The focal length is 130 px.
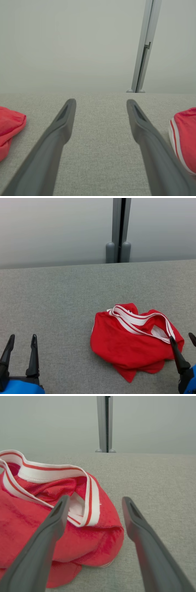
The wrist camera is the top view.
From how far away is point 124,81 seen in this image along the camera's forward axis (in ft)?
2.41

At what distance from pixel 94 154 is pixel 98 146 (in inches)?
0.73

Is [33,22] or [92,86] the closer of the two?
[33,22]

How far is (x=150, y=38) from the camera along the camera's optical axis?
0.62m

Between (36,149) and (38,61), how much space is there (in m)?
0.70

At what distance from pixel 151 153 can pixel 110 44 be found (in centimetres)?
64.2

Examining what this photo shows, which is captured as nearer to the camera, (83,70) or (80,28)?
(80,28)

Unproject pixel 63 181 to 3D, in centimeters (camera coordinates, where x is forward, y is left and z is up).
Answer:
(18.9, 4.8, -11.7)

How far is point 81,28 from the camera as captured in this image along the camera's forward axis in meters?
0.60

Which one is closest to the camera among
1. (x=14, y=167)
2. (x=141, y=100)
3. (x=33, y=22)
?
(x=14, y=167)

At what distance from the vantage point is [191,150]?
183 mm

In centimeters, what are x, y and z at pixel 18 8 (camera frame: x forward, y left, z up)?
(56.2, 34.3, 38.5)

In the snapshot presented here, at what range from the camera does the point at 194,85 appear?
74.8 cm

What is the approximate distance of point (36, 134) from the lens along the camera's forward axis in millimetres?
264

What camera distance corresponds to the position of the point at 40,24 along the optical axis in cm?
59.4

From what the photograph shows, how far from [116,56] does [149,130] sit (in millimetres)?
638

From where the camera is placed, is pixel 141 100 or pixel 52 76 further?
pixel 52 76

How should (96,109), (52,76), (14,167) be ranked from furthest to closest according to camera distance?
1. (52,76)
2. (96,109)
3. (14,167)

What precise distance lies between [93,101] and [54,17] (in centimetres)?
44.8

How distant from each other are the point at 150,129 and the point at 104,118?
0.24 metres

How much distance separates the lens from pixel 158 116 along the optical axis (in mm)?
318

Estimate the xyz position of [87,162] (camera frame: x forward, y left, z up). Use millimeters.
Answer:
(214, 17, -102)

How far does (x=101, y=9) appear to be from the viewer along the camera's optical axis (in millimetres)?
567
